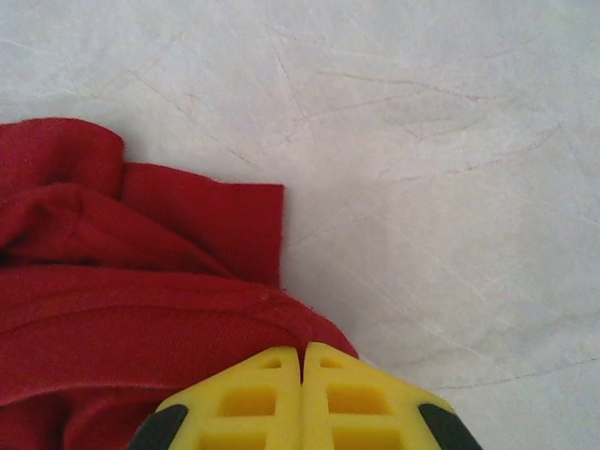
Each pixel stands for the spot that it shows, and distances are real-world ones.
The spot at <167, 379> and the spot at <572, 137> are 143mm apart.
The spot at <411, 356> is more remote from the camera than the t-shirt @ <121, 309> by 37mm.
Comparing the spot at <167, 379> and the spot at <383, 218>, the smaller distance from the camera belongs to the spot at <167, 379>.
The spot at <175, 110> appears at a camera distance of 137mm.
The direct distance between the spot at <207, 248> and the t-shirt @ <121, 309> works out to 39mm.
